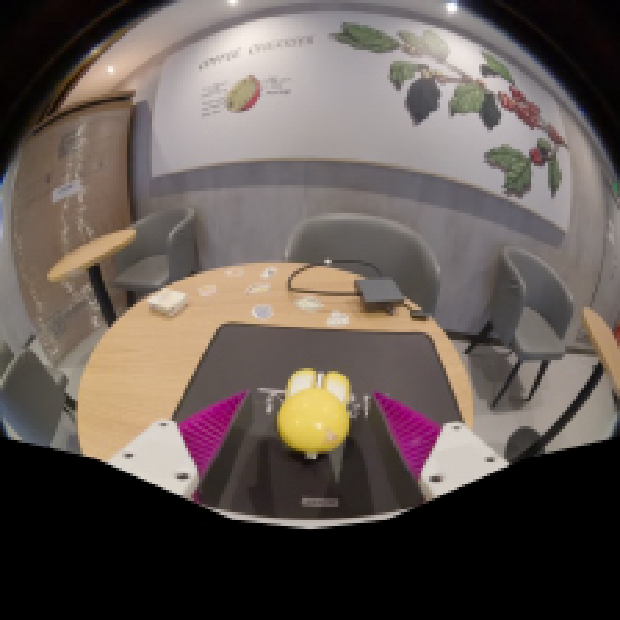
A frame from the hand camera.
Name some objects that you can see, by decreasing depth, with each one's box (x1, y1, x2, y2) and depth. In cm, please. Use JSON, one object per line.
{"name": "gray chair", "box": [113, 208, 197, 302], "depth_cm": 154.1}
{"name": "gray chair", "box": [285, 213, 440, 313], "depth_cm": 103.7}
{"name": "sticker", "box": [296, 296, 324, 313], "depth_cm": 39.4}
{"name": "sticker", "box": [252, 304, 274, 321], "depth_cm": 37.0}
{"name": "sticker", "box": [327, 310, 349, 327], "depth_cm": 35.8}
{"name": "white small box", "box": [147, 288, 188, 316], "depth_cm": 35.4}
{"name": "round wooden table", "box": [78, 263, 473, 462], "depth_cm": 24.5}
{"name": "yellow toy", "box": [277, 368, 349, 459], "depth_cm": 18.0}
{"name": "black mat", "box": [174, 324, 459, 518], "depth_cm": 16.7}

